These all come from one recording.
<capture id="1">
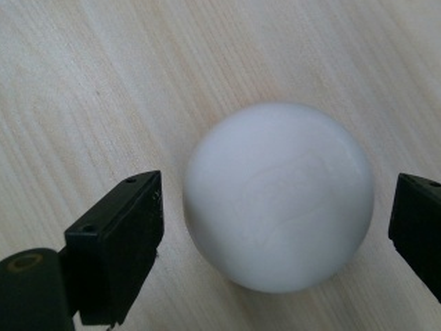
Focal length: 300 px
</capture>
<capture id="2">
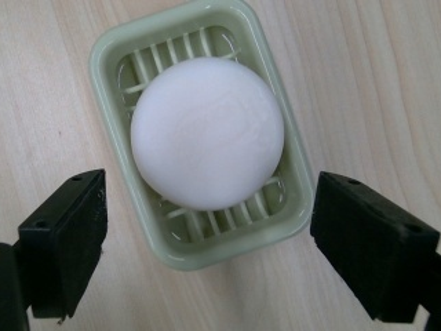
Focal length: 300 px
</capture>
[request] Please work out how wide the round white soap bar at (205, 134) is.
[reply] Around 62 millimetres, I'd say.
